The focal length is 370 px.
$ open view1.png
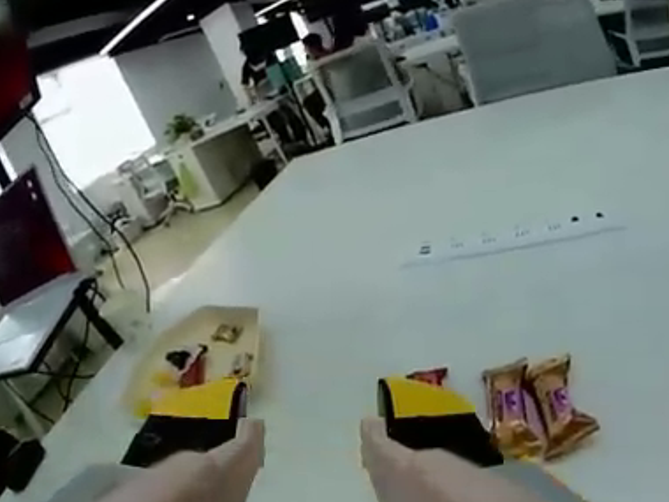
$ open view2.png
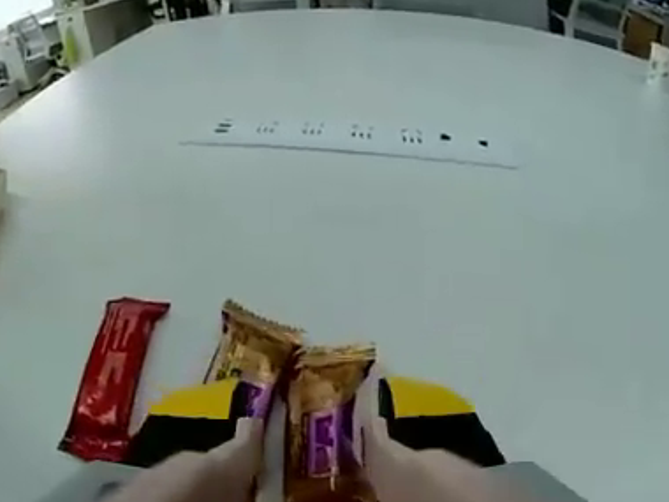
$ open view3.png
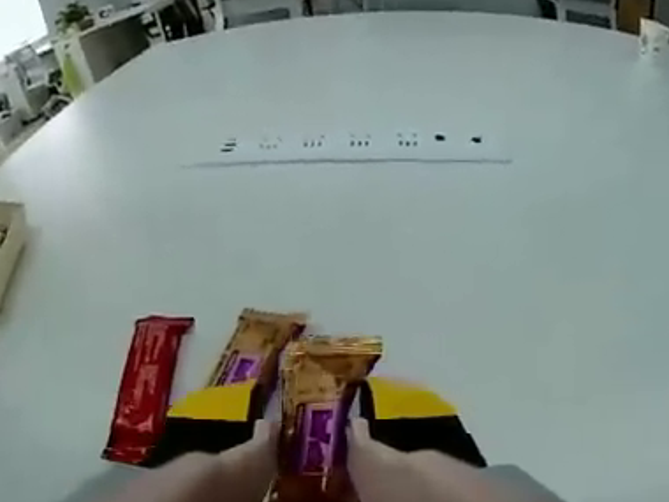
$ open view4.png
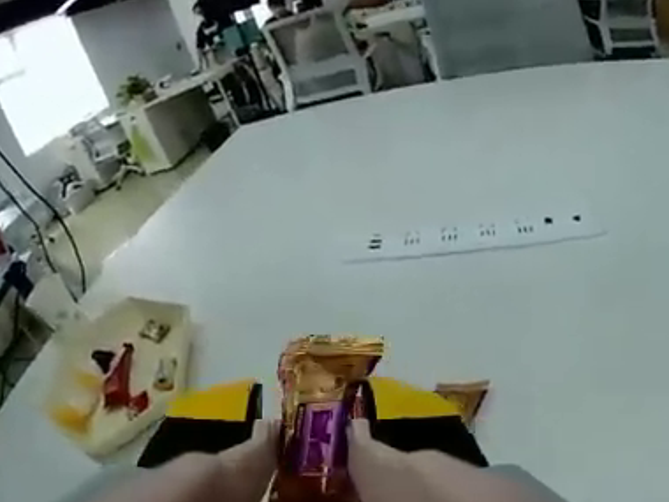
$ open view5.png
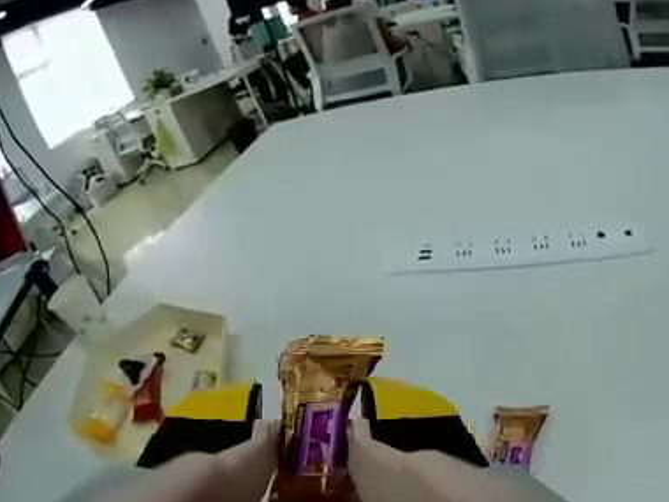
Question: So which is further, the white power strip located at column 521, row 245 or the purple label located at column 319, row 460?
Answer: the white power strip

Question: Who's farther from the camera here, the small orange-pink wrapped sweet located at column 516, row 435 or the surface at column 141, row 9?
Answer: the surface at column 141, row 9

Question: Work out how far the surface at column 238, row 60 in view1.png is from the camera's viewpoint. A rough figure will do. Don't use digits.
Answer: five hundred thirty-nine centimetres

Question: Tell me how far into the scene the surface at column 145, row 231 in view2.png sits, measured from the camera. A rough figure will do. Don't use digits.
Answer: twenty-three centimetres

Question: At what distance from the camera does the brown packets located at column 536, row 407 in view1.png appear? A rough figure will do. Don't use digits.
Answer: twenty-two centimetres

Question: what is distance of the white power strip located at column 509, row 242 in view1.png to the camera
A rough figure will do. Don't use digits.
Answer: forty-one centimetres

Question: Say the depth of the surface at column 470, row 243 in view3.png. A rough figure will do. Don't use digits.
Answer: twenty-two centimetres

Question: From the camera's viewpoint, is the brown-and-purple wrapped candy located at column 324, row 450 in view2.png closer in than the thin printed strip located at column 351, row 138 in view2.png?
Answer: yes

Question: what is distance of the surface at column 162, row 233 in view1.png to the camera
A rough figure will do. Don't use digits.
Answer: three hundred ninety-five centimetres

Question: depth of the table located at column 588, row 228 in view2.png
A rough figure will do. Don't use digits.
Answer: twenty-two centimetres

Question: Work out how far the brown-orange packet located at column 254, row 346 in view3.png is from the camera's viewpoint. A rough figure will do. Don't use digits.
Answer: eighteen centimetres

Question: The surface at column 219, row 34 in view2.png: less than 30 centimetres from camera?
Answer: no

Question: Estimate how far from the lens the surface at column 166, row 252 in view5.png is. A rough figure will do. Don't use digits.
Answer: fifty-nine centimetres

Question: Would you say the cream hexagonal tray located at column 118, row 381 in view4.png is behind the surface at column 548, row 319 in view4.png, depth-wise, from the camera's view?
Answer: yes

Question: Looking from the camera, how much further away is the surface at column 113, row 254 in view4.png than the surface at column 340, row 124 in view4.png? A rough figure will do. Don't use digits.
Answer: one hundred sixty-eight centimetres

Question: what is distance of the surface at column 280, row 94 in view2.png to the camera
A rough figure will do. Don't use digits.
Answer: thirty-seven centimetres

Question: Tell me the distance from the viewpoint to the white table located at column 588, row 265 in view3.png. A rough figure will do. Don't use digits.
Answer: twenty centimetres

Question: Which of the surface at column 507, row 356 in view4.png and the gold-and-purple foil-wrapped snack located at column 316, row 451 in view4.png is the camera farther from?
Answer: the surface at column 507, row 356 in view4.png

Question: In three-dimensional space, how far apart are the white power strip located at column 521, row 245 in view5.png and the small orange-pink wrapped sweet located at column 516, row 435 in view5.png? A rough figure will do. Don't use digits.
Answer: twenty-one centimetres

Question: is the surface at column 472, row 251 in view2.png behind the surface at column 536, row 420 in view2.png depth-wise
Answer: yes

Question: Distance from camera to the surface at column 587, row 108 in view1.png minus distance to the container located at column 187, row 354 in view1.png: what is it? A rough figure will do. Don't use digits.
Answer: seventeen centimetres

